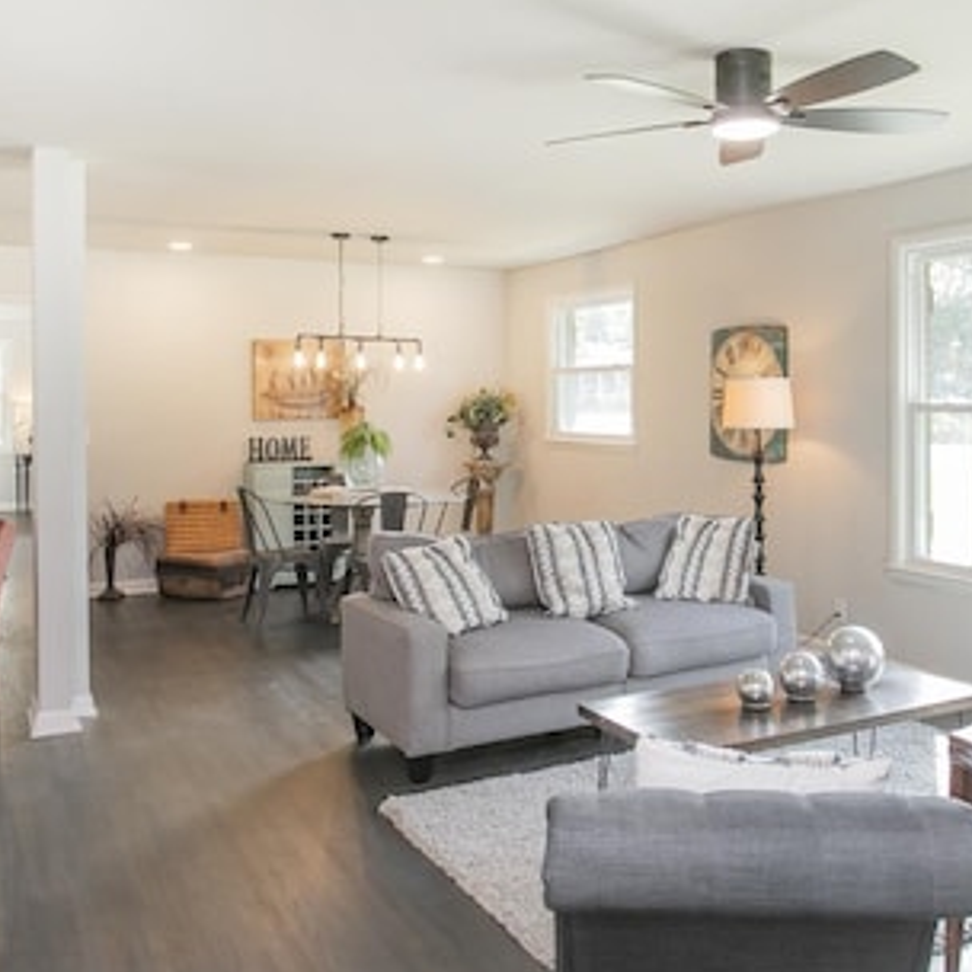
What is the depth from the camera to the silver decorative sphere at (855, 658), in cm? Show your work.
Opposite edges: (855, 623), (855, 693)
True span across the view: about 24.2 cm
Apparent span = 693 - 623 = 70 px
Focal length: about 1080 px
Distance from the camera = focal length * true span / apparent span = 1080 * 24.2 / 70 = 373.4 cm
